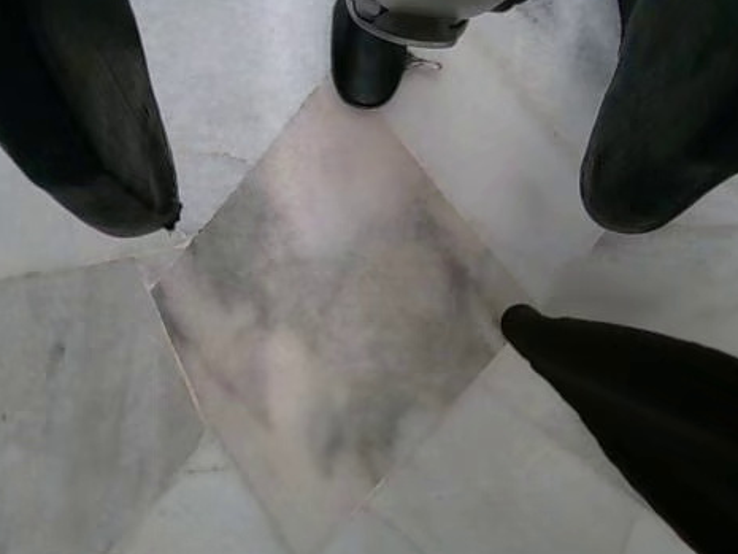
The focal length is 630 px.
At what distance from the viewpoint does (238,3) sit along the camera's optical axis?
0.584 metres

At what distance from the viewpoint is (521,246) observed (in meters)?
0.632

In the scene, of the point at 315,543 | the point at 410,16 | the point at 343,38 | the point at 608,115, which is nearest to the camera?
the point at 608,115

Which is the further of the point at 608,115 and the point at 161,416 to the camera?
the point at 161,416

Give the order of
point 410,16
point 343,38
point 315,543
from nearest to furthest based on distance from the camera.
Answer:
1. point 410,16
2. point 343,38
3. point 315,543

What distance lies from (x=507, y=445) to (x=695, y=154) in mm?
626

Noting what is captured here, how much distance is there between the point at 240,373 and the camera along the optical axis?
64.2 cm

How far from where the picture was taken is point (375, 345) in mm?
643

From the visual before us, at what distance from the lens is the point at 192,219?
617 mm

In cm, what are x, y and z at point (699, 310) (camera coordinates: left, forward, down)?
(-33.1, 65.0, 3.3)

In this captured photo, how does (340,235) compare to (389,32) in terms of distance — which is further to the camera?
(340,235)

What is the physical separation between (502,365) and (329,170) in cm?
26.0

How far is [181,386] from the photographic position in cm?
64.2

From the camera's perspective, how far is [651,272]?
2.104 ft

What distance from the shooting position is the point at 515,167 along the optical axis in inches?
24.37

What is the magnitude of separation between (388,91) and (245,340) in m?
0.278

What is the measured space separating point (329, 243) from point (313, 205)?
0.040 m

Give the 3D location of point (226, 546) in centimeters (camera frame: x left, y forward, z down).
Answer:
(14.8, 66.9, 28.0)

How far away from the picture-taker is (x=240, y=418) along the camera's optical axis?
0.649 m

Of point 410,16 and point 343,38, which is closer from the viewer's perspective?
point 410,16

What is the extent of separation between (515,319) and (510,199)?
117 millimetres

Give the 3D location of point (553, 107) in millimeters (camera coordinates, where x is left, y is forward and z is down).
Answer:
(-176, 611, -163)

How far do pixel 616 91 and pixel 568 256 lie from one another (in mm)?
569
